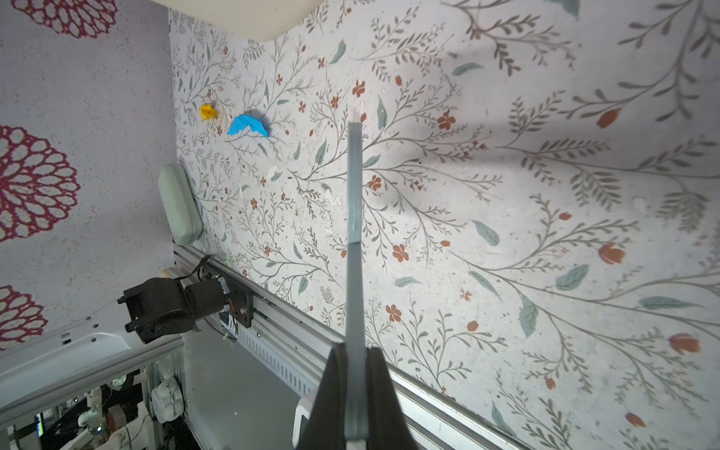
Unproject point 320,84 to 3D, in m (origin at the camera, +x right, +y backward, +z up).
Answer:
(-0.045, -0.303, 0.152)

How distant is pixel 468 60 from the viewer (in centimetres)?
20.2

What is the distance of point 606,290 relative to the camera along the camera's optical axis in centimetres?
16.5

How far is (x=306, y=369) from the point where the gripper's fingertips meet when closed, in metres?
0.332

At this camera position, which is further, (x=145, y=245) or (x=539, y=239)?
(x=145, y=245)

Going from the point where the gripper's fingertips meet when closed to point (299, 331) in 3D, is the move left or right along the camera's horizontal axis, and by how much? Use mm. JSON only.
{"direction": "left", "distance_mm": 87}

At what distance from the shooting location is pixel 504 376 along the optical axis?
0.209 m

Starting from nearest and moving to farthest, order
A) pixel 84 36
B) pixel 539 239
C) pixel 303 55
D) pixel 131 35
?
pixel 539 239 < pixel 303 55 < pixel 84 36 < pixel 131 35

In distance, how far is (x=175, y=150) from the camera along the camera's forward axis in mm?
676

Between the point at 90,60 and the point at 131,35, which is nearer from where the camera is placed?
the point at 90,60

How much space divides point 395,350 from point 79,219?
729 millimetres

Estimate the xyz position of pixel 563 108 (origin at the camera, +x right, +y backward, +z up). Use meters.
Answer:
(0.139, -0.169, 0.070)

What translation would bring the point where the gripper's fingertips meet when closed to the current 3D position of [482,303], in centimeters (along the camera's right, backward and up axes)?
(10.7, -12.0, -1.7)

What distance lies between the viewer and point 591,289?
0.557ft

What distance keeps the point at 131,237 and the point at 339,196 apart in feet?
2.108

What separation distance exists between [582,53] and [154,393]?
120.7 cm

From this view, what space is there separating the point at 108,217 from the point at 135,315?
36.2 centimetres

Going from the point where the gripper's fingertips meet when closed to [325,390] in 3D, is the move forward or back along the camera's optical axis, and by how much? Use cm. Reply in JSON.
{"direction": "back", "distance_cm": 2.4}

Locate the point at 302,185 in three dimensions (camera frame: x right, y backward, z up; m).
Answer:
(-0.075, -0.342, 0.043)

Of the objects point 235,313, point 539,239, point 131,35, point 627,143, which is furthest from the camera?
point 131,35

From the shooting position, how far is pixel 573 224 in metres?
0.172

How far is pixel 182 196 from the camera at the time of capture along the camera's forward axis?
21.82 inches

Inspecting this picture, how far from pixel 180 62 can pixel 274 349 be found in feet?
1.960

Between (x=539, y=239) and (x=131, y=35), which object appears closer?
(x=539, y=239)

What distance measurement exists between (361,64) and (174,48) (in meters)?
0.557

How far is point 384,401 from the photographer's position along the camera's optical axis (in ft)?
0.220

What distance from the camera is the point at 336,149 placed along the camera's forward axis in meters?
0.298
